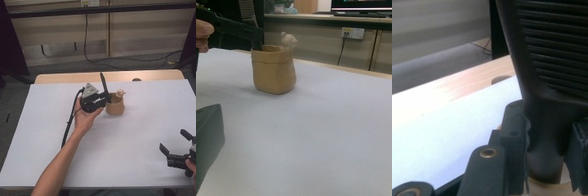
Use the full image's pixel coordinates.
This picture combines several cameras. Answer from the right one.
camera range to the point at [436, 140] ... 9 inches
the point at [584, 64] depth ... 3 inches
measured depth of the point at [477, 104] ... 11 inches
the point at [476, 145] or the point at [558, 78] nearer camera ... the point at [558, 78]
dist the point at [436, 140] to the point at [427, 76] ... 58 inches
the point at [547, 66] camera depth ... 3 inches
